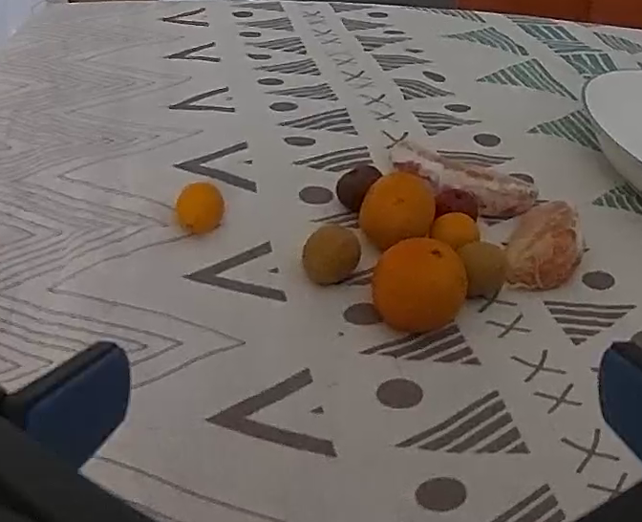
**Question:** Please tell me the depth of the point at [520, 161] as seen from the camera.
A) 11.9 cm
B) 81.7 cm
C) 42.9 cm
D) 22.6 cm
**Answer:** C)

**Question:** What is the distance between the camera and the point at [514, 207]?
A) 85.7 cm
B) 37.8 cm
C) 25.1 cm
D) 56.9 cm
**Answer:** B)

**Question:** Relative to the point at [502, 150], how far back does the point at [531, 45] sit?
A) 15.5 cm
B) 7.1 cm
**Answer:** A)

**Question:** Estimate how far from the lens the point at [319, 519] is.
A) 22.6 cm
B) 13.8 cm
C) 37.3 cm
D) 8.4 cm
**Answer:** A)

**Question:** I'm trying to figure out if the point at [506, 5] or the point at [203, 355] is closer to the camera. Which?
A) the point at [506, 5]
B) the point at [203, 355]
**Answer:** B)

